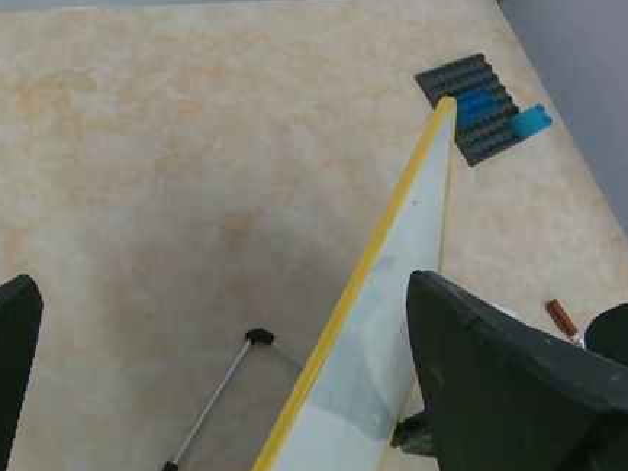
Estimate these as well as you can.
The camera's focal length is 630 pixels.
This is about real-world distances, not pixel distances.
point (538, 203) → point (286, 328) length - 40.4 cm
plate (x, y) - (495, 131)
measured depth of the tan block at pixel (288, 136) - No tan block in this image
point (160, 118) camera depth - 57.2 cm
